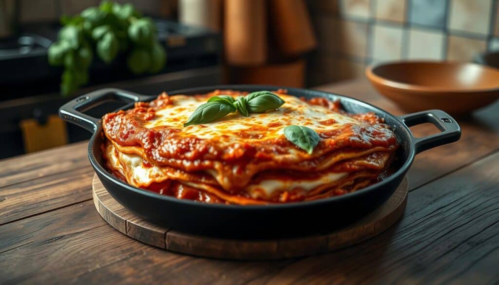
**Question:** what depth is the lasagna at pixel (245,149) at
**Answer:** 70.2 cm

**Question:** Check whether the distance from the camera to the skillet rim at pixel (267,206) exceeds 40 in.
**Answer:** Nope

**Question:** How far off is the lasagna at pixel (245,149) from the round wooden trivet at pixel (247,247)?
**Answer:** 8.1 cm

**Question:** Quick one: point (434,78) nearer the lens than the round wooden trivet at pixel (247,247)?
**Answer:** Nope

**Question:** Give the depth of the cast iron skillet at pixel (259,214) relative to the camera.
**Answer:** 66.7 cm

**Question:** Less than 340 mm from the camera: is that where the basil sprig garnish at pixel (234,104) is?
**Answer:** Nope

